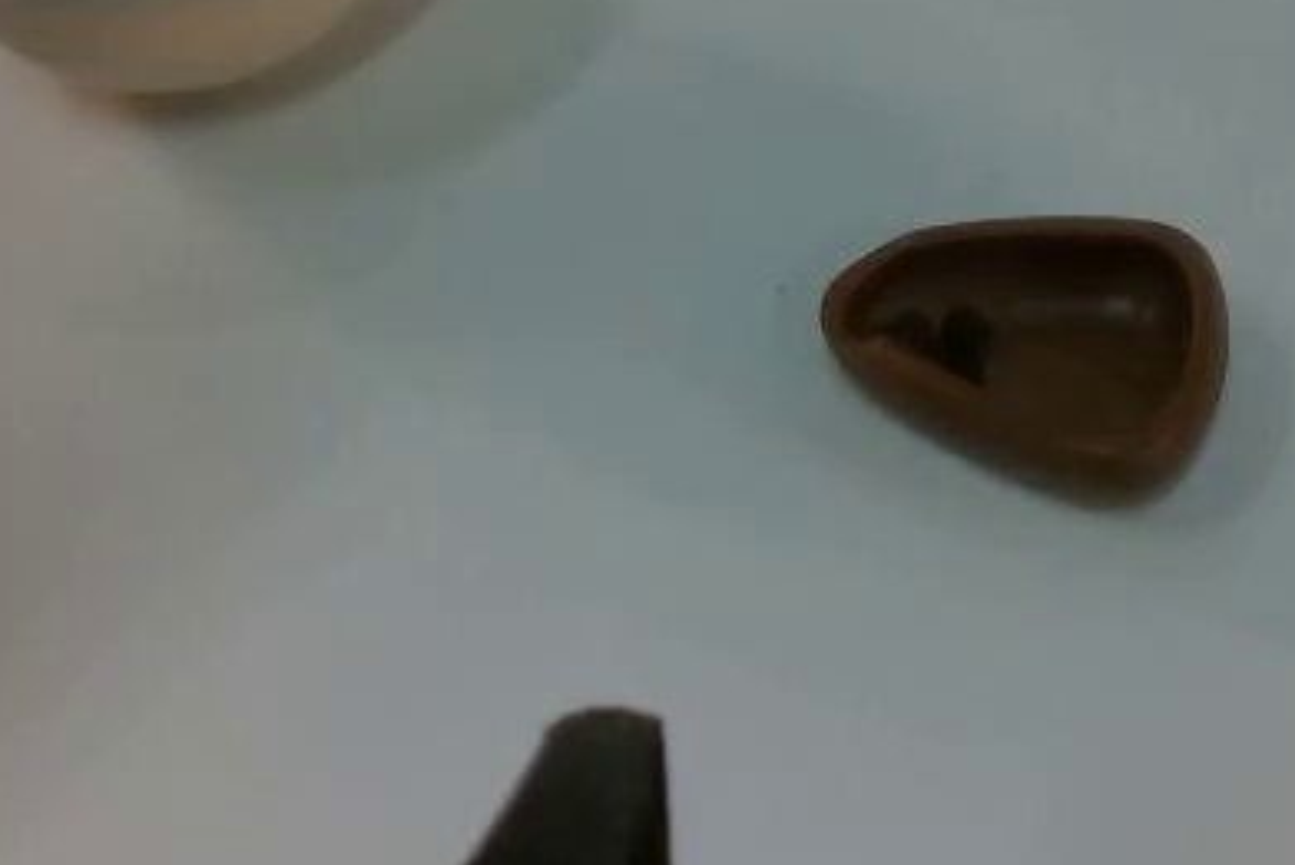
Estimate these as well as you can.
What's the grasp width for the small brown rounded-triangle cup at (1054, 343)? Round it. Say it as you would aloud. -> Nine centimetres
At what distance from the camera does the small brown rounded-triangle cup at (1054, 343) appear? Round it. Say it as you would aloud. -> Forty-eight centimetres
